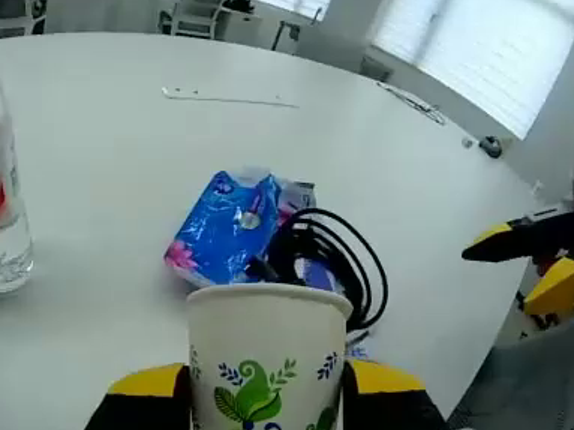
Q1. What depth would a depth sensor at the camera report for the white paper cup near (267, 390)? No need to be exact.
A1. Approximately 9 centimetres

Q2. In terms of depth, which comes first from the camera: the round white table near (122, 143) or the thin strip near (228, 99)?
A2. The round white table

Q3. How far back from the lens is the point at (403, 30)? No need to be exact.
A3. Approximately 242 centimetres

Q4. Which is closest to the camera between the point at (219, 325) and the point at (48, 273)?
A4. The point at (219, 325)

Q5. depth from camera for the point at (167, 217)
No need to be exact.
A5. Approximately 27 centimetres

